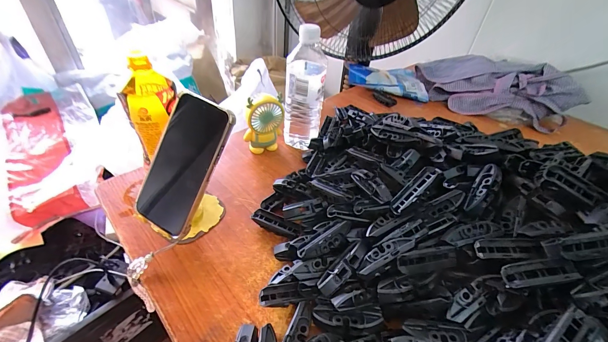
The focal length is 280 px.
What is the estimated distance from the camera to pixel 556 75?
69.4 centimetres

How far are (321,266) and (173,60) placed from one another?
3.211ft

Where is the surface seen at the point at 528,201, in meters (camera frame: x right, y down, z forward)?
(0.273, 0.037, 0.336)

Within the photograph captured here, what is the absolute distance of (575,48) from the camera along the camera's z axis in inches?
32.51

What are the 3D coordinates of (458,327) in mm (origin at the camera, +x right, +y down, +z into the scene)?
(151, 154, 272)

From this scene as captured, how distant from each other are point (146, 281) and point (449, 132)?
458 millimetres

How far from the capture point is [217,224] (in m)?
0.389

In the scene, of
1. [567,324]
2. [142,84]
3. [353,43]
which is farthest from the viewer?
[353,43]

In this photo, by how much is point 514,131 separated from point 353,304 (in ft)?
1.105

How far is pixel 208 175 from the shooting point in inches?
12.93

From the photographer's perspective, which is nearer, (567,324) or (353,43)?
(567,324)

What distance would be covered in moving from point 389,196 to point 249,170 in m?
0.248

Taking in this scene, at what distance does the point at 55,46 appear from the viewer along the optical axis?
839 millimetres

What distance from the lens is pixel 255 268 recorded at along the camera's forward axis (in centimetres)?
34.7

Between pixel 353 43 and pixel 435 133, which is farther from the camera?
pixel 353 43

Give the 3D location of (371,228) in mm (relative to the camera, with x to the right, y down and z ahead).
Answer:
(81, 69, 329)

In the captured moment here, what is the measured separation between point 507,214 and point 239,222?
344 millimetres

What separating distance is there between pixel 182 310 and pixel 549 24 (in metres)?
1.161

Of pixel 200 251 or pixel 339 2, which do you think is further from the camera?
pixel 339 2

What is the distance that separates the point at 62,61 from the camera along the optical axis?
864 millimetres

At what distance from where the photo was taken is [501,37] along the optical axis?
0.871 meters

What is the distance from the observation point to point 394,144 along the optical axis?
0.420m

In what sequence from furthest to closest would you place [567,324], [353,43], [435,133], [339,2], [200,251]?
[353,43] > [339,2] > [435,133] > [200,251] > [567,324]
